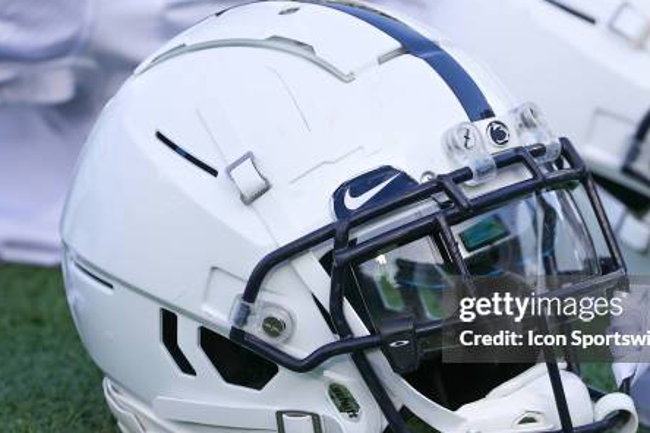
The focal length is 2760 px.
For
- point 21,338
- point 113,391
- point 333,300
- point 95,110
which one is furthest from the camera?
point 95,110

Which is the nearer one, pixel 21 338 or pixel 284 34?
pixel 284 34

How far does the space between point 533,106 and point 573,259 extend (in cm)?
30

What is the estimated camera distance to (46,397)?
528 centimetres

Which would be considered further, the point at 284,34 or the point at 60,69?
the point at 60,69

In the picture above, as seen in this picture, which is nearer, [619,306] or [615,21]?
[619,306]

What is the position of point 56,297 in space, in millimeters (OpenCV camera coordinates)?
(-649, 196, 6681)

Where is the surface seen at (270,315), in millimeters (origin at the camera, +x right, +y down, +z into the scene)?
(-80, 144, 4017)

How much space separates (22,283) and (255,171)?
3004 mm

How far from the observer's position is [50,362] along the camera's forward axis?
5.75m

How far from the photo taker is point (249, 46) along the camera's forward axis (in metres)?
4.31

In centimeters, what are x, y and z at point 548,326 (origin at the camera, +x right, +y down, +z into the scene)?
(32, 16, 395)

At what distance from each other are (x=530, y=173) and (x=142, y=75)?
2.43 ft

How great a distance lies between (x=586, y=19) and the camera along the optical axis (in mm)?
5556

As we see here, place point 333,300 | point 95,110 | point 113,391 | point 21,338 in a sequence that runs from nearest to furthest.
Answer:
point 333,300
point 113,391
point 21,338
point 95,110

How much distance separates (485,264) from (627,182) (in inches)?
42.6

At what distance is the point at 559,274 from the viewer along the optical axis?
14.5ft

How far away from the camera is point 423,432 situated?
14.1 ft

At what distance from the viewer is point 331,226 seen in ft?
12.8

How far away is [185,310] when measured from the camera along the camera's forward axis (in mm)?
4179

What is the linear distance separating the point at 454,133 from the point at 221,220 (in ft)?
1.19

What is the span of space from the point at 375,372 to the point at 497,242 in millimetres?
690

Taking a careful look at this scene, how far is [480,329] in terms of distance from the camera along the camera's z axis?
13.1 feet
